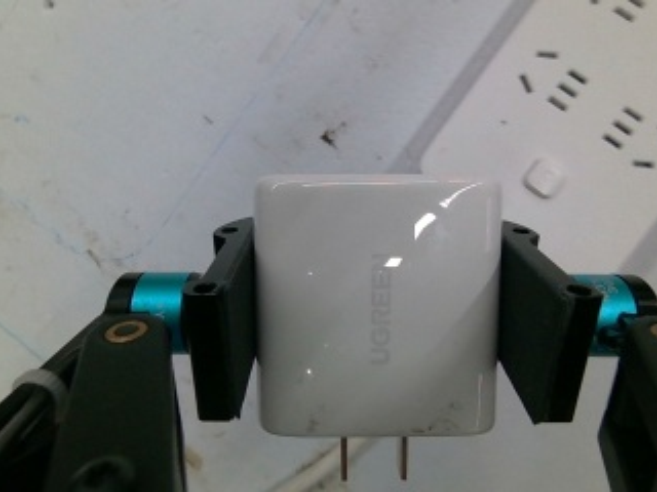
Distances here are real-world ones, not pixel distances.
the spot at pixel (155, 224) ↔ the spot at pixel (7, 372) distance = 0.105 m.
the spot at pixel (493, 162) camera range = 0.171 m.
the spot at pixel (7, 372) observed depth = 0.218 m.
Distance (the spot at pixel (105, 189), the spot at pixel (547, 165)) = 0.197 m.
